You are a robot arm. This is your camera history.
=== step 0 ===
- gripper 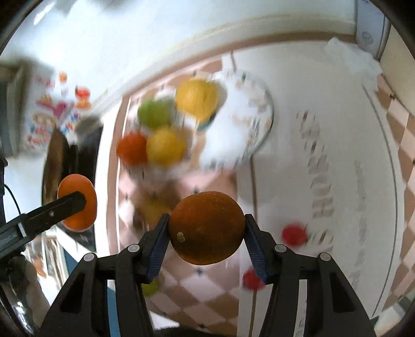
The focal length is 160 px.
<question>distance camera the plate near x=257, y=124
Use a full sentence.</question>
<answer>Judging by eye, the plate near x=257, y=124 is 193 mm from the camera.</answer>
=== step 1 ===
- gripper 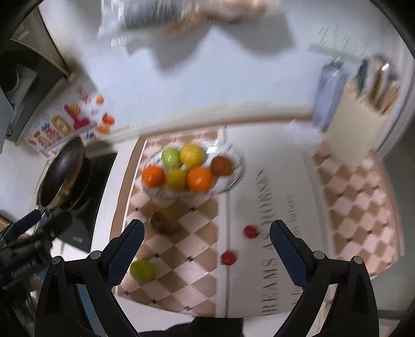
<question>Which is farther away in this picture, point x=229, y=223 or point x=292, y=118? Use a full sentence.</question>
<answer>Comparing how far point x=229, y=223 and point x=292, y=118 are from the camera, the farther is point x=292, y=118.</answer>
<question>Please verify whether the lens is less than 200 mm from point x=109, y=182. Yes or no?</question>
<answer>No.</answer>
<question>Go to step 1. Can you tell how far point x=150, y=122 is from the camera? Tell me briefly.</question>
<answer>From the lens, point x=150, y=122 is about 536 mm away.</answer>
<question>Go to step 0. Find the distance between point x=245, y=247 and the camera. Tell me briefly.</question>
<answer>Point x=245, y=247 lies at roughly 187 mm from the camera.</answer>
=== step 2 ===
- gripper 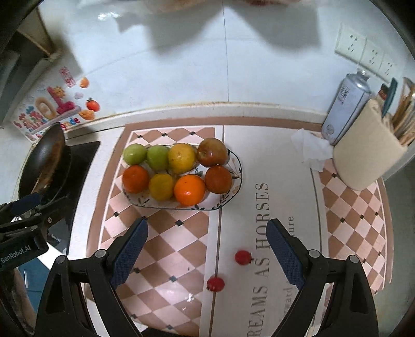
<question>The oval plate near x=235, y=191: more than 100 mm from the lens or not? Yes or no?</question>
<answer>Yes.</answer>
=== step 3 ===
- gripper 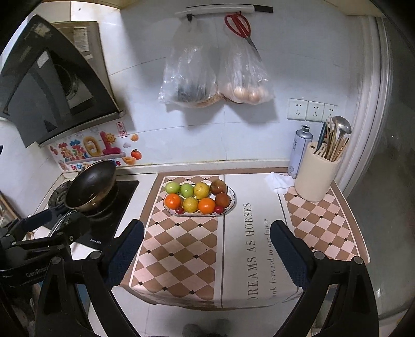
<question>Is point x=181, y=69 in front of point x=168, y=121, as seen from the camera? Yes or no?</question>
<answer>Yes.</answer>
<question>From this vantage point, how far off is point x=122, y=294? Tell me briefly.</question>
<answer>In camera coordinates, point x=122, y=294 has a depth of 434 mm.</answer>
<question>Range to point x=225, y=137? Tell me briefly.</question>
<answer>The distance from the camera to point x=225, y=137 is 661 mm.</answer>
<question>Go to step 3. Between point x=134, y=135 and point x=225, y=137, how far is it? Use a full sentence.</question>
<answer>Point x=134, y=135 lies at a distance from point x=225, y=137 of about 415 mm.</answer>
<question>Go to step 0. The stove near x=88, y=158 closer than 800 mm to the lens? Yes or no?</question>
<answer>Yes.</answer>
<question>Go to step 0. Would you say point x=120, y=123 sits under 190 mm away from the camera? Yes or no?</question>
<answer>No.</answer>
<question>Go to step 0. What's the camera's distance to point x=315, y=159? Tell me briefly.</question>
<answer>Point x=315, y=159 appears at a camera distance of 166 mm.</answer>
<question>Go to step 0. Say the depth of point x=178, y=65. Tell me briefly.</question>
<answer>The range from the camera to point x=178, y=65 is 304 mm.</answer>
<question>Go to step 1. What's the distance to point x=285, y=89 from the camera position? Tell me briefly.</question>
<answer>Point x=285, y=89 is at a depth of 400 mm.</answer>
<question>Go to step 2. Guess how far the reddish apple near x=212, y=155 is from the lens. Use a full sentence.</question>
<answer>From the lens, the reddish apple near x=212, y=155 is about 310 mm away.</answer>
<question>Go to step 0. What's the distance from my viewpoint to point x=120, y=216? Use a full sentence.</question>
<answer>The estimated depth of point x=120, y=216 from the camera is 302 mm.</answer>
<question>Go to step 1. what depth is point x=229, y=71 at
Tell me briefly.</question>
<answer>The camera's distance to point x=229, y=71 comes out to 372 mm.</answer>
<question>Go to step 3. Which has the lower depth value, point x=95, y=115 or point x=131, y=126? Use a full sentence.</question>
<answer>From the camera's viewpoint, the closer of point x=95, y=115 and point x=131, y=126 is point x=95, y=115.</answer>
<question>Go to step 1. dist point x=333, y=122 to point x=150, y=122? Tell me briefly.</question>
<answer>As the crow flies, point x=333, y=122 to point x=150, y=122 is 592 mm.</answer>
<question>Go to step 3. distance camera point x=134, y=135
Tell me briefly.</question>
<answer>The camera is separated from point x=134, y=135 by 673 mm.</answer>
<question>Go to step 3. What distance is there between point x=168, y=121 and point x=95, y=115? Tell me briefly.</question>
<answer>The Euclidean distance from point x=168, y=121 to point x=95, y=115 measures 326 mm.</answer>
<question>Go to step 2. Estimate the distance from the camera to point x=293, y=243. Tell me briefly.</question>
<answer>The distance from the camera to point x=293, y=243 is 77 mm.</answer>
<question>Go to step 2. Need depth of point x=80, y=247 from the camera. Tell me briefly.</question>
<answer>Point x=80, y=247 lies at roughly 302 mm from the camera.</answer>
